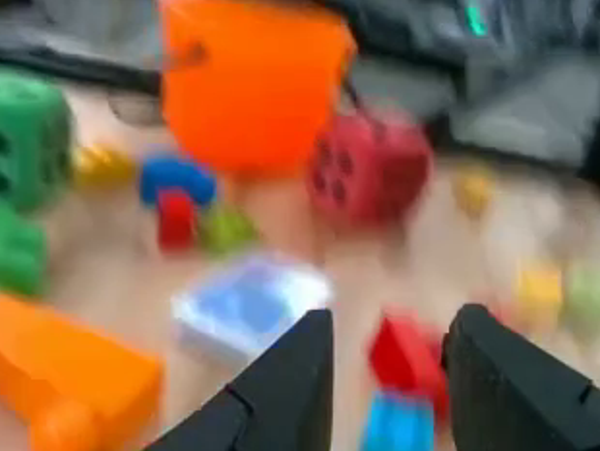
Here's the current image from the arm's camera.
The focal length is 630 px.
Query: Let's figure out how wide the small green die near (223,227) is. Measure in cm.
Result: It's about 3.5 cm across.
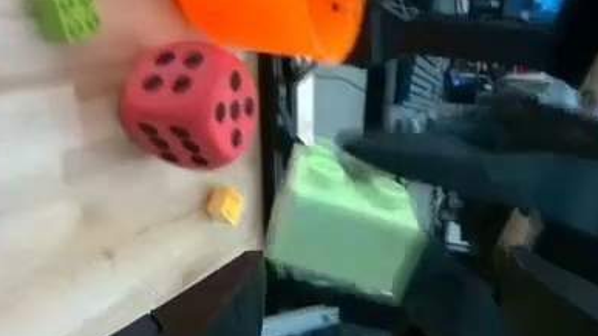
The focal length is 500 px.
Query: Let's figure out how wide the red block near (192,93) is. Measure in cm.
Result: It's about 10.8 cm across.
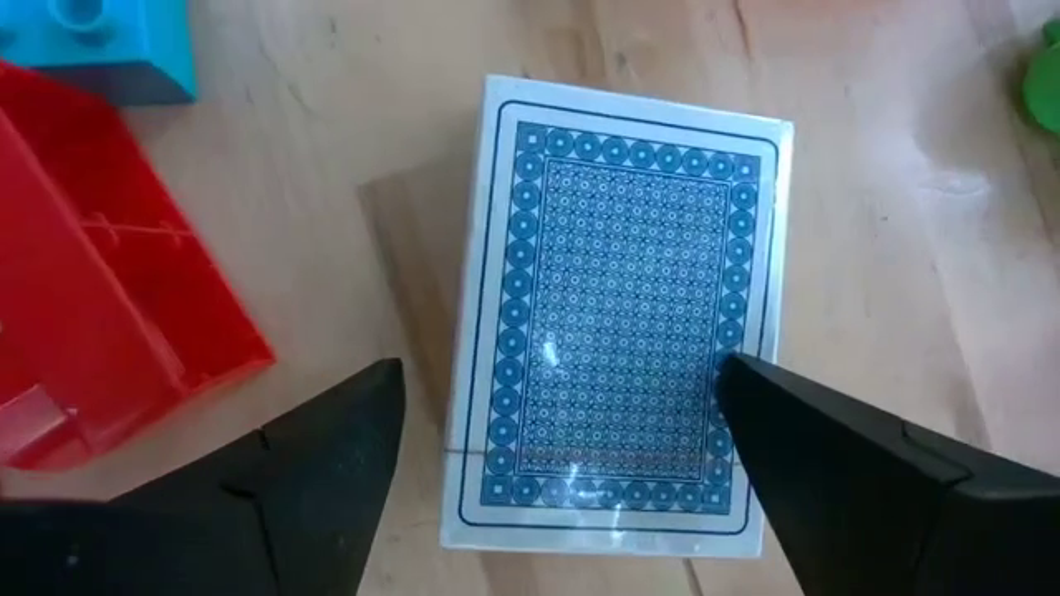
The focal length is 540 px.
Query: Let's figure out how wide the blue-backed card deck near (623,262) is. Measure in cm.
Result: It's about 6.3 cm across.
